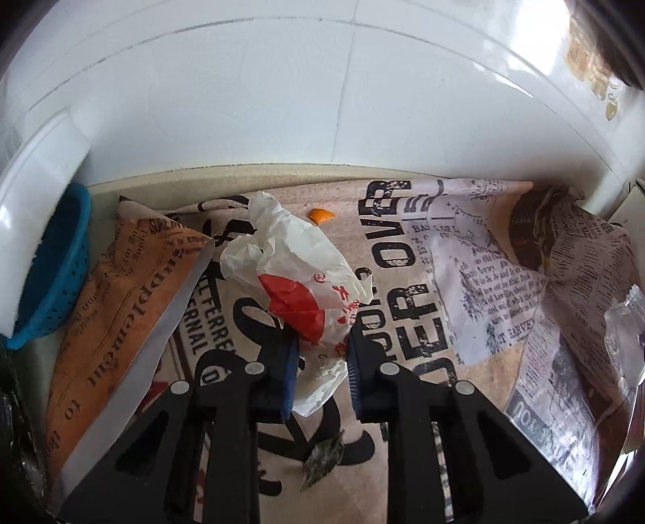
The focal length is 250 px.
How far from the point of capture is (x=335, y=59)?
110 mm

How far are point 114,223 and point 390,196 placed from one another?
0.744 feet

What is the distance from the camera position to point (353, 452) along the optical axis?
0.109 metres

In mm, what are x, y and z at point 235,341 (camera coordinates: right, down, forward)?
(-56, 52, 145)

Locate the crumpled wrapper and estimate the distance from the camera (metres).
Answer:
[298, 283], 0.101 metres

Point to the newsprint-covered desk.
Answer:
(403,359)

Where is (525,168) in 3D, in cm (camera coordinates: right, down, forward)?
(20.8, -9.4, 17.8)

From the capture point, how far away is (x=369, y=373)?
7.6 centimetres

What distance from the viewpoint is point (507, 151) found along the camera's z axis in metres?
0.164

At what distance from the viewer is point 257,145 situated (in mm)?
155

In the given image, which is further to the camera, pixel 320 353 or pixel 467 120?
pixel 467 120

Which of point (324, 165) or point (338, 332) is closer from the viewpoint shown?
point (338, 332)

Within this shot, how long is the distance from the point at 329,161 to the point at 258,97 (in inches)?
2.82

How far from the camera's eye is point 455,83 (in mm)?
119

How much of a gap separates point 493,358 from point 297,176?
0.673ft

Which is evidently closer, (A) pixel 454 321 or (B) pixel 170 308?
(B) pixel 170 308

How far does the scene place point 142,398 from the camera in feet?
0.341

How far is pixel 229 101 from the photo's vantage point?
12.5cm

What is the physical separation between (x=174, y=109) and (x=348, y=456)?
0.238 m
